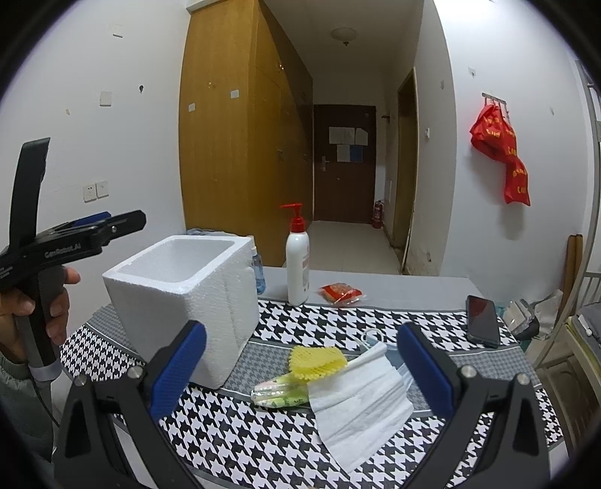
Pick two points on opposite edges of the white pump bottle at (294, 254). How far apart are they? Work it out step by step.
Actual span ≈ 4.6 cm
Edges: (285, 255), (309, 253)
Span in the image = √((309 − 285)² + (255 − 253)²) = 24 px
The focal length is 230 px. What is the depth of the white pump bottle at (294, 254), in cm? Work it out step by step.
Distance = focal length × actual span ÷ span in the image = 230 × 4.6 ÷ 24 = 44.1 cm
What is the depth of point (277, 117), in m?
1.762
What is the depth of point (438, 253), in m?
1.318
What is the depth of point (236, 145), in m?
1.339
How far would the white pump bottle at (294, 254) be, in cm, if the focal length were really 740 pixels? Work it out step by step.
Distance = focal length × actual span ÷ span in the image = 740 × 4.6 ÷ 24 = 141.8 cm
